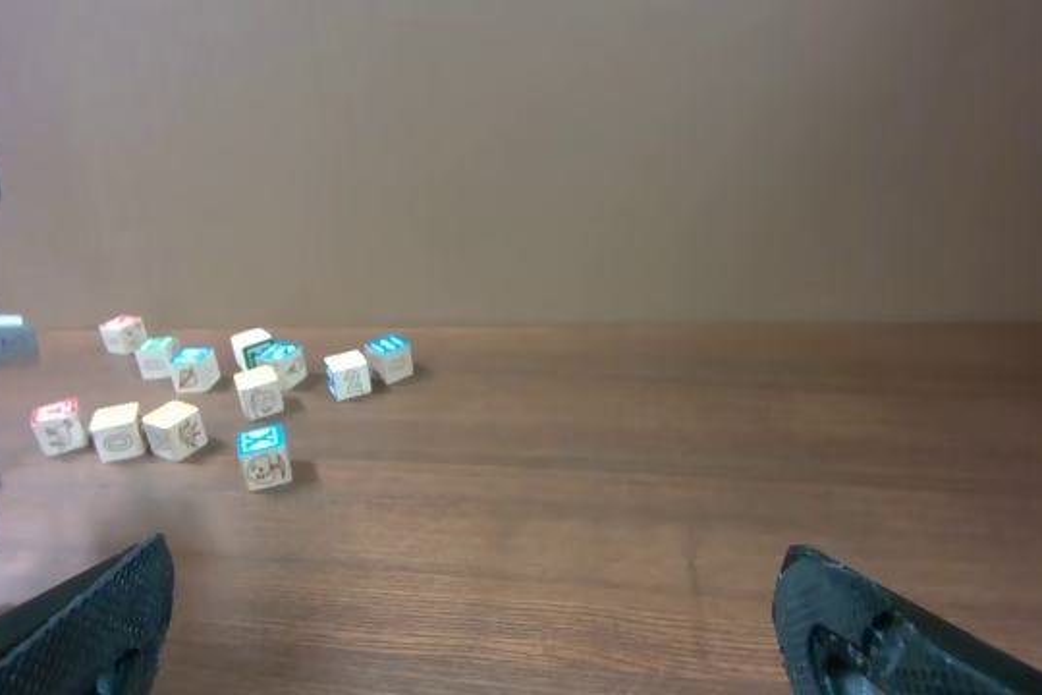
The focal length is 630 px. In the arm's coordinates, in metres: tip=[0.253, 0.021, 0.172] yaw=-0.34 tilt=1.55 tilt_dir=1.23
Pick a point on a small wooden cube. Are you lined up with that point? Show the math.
Small wooden cube: at (114, 423)
Spot straight below the gripper: below the image
Error right in the image ~ -0.270 m
Error up in the image ~ 0.308 m
Image right, in the arm's axes = (cos(yaw), sin(yaw)) = (cos(-0.34), sin(-0.34)) = (0.943, -0.333)
Image up, in the arm's axes = (-sin(yaw), cos(yaw)) = (0.333, 0.943)
Move = error right * image right + error up * image up = -0.270 * (0.943, -0.333) + 0.308 * (0.333, 0.943) = (-0.152, 0.380) m
Target = tip + move = (0.253, 0.021) + (-0.152, 0.380) = (0.101, 0.401) m
Distance to move = sqrt((-0.152)**2 + 0.380**2) = 0.409 m
Lined up (within 0.02 m)? 0.409 >= 0.02, so no
